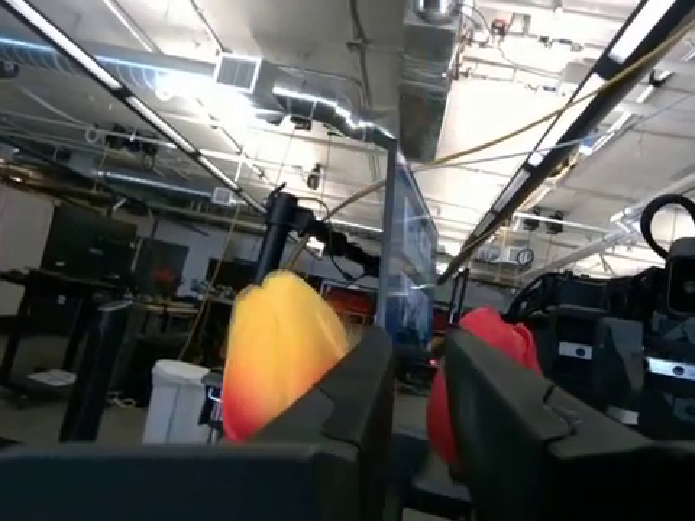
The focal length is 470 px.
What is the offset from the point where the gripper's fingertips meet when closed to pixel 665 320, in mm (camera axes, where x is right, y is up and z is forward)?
(196, -20, 191)

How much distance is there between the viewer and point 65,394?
11.759 ft

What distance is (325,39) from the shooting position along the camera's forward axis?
11.152ft

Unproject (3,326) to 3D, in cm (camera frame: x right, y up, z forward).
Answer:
(-323.7, -62.4, 459.5)

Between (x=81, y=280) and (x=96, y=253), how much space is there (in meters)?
0.232

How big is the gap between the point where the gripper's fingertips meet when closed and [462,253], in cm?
504.8

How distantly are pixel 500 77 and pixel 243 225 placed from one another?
337.9 centimetres

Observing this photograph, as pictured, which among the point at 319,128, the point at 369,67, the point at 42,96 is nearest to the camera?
the point at 369,67

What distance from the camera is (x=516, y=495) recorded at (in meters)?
0.063

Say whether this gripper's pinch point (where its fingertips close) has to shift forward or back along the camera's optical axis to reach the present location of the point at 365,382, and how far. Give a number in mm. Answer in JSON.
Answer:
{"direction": "back", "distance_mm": 34}

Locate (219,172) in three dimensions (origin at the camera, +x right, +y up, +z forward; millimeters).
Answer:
(-1340, 921, 5039)

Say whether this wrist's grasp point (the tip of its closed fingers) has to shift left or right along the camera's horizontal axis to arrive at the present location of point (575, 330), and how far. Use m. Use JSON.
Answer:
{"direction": "right", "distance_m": 0.144}

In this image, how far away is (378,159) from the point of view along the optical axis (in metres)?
4.688

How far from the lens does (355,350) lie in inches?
3.52

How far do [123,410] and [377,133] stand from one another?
2.888 meters

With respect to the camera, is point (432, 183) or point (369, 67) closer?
point (369, 67)

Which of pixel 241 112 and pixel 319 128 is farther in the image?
pixel 319 128

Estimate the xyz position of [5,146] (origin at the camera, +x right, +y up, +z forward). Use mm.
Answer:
(-3697, 1229, 5288)

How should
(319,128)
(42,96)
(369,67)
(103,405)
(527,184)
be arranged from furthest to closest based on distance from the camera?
(42,96) > (319,128) > (369,67) > (527,184) > (103,405)

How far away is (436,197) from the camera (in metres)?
4.780

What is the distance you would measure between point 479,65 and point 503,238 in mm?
2553

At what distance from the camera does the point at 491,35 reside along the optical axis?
9.162 ft

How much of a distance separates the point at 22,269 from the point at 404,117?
299.3cm

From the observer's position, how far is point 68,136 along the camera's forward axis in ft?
17.851

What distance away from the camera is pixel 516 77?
3051mm

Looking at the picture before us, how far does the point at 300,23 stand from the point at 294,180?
2298mm

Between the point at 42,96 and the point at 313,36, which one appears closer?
the point at 313,36
